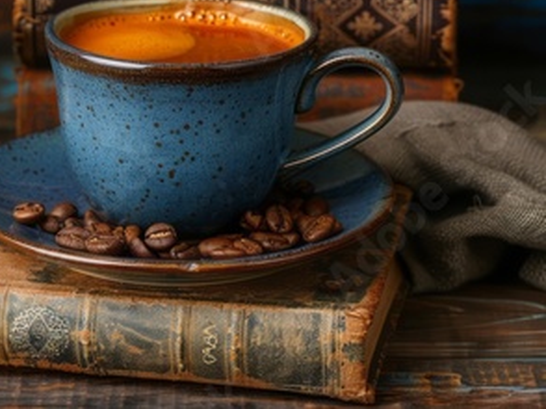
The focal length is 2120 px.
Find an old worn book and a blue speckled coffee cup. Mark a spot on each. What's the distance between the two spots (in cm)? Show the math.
Old worn book: pixel (140, 320), depth ~ 73.2 cm
Blue speckled coffee cup: pixel (195, 119), depth ~ 72.4 cm
Gap in the image plane ~ 7.1 cm
Depth gap = 73.2 - 72.4 = 0.8 cm
Straight-line distance = sqrt(gap in the image plane**2 + depth gap**2) = sqrt(7.1**2 + 0.8**2) = 7.1 cm
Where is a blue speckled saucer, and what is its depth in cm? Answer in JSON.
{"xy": [56, 183], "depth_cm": 79.6}
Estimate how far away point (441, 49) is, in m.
0.868
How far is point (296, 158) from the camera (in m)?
0.760
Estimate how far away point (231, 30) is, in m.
0.780
